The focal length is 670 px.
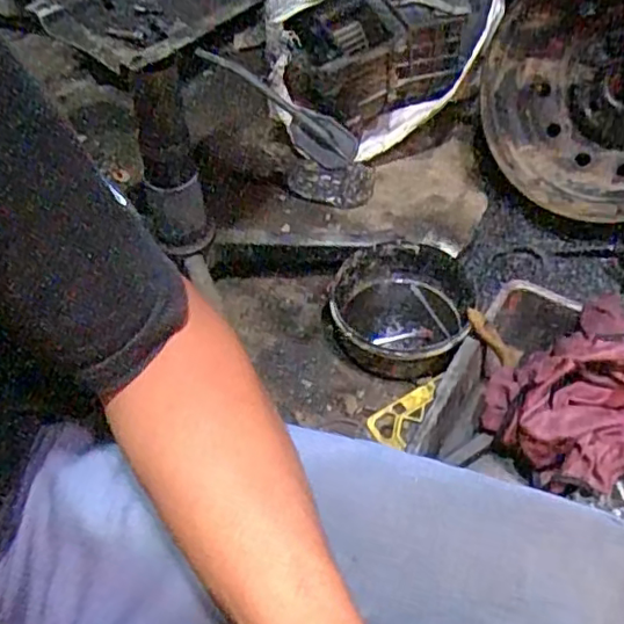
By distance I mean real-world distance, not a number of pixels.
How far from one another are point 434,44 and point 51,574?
0.920 m

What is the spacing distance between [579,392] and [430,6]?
2.048 feet

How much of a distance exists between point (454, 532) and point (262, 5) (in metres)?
0.883

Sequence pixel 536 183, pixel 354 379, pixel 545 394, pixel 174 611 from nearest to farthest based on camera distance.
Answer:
pixel 174 611, pixel 545 394, pixel 354 379, pixel 536 183

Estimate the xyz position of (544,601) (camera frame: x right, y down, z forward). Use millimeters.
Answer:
(103, 129, 297)

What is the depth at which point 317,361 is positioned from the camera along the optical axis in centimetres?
92.7

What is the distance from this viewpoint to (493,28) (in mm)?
1017

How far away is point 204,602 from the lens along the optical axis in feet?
1.208

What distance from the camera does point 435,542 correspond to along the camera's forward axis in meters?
0.326

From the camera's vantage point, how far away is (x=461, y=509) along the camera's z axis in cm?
33.3

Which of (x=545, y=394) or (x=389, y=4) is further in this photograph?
(x=389, y=4)

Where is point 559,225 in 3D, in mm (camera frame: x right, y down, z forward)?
(374, -130, 1006)

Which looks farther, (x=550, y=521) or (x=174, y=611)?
(x=174, y=611)

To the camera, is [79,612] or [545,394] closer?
[79,612]

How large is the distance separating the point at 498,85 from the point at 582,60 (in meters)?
0.126

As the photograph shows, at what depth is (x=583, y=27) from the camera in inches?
38.01

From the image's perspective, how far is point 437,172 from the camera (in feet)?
3.647

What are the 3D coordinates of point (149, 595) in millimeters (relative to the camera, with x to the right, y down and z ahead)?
(-94, 163, 383)

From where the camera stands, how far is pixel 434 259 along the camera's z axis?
36.50 inches

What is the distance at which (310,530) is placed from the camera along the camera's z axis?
0.306 m

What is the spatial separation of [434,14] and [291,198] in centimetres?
35.6

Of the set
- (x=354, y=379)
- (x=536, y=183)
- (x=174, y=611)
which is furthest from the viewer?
(x=536, y=183)

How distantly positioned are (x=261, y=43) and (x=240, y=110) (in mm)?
123
